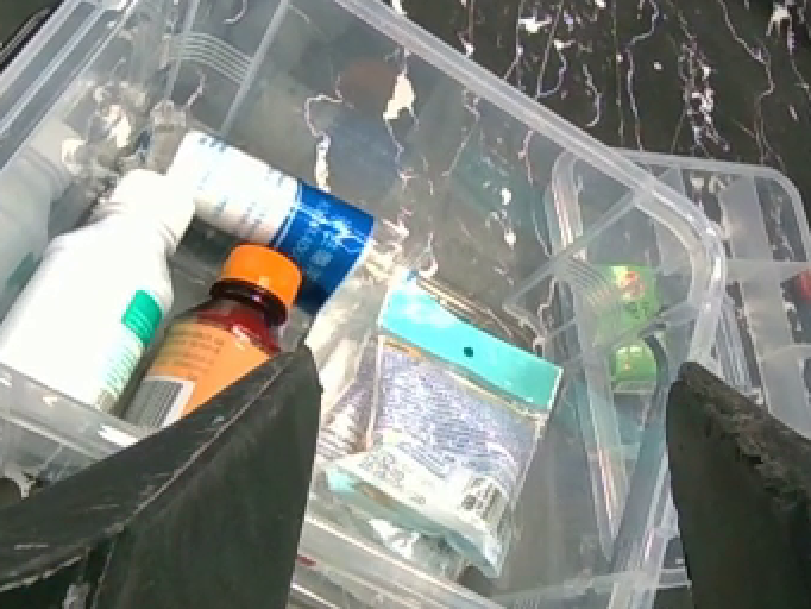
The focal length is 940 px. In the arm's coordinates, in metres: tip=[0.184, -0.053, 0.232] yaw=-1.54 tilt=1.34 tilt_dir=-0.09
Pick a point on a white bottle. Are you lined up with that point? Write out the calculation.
White bottle: pixel (84, 317)
Where the gripper would land if lowered vertically: (201, 550)
Offset right in the image: about -0.054 m
Offset up in the image: about 0.063 m
Image right, in the arm's axes = (cos(yaw), sin(yaw)) = (cos(-1.54), sin(-1.54)) = (0.031, -1.000)
Image up, in the arm's axes = (-sin(yaw), cos(yaw)) = (1.000, 0.031)
Move = offset right * image right + offset up * image up = -0.054 * (0.031, -1.000) + 0.063 * (1.000, 0.031) = (0.061, 0.056) m
Target = tip + move = (0.184, -0.053) + (0.061, 0.056) = (0.245, 0.003) m
Distance to move = sqrt(0.061^2 + 0.056^2) = 0.083 m
Lined up (within 0.02 m)? 0.083 >= 0.02, so no
